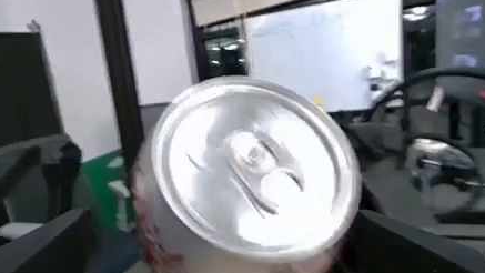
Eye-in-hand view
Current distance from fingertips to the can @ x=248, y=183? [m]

0.013m.

